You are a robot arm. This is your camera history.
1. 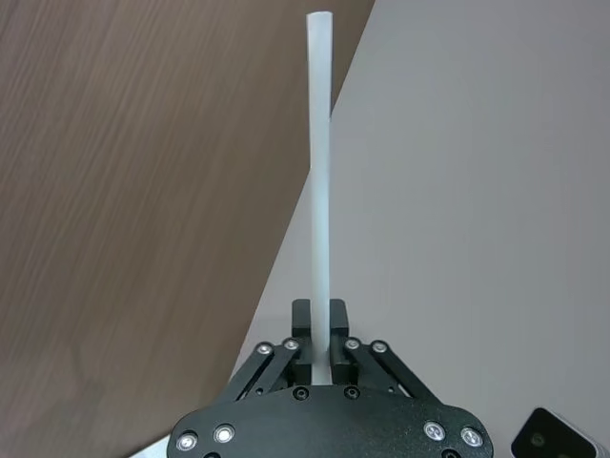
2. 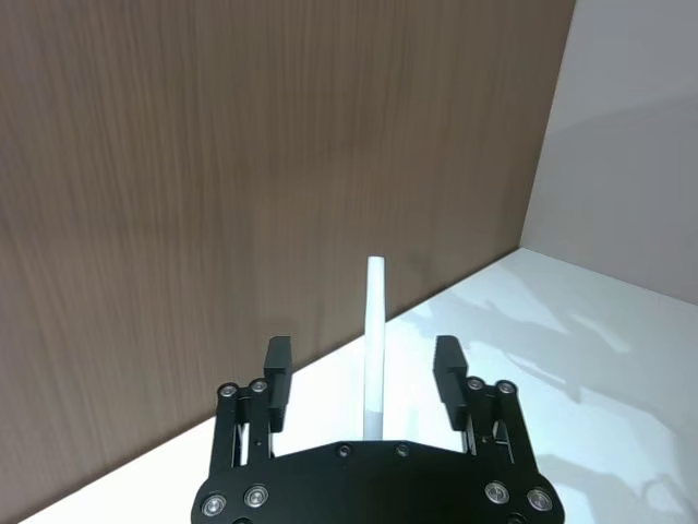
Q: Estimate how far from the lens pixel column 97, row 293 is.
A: 257 mm.
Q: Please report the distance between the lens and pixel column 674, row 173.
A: 588 mm.
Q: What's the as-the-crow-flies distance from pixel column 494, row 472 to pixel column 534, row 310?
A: 499 mm.
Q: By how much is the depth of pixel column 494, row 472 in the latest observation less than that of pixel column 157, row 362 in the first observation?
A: 407 mm.
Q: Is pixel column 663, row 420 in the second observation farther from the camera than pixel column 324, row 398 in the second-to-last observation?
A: Yes.
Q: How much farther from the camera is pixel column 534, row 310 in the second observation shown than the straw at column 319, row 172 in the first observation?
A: 419 mm.
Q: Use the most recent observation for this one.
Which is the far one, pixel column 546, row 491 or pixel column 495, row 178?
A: Pixel column 495, row 178.
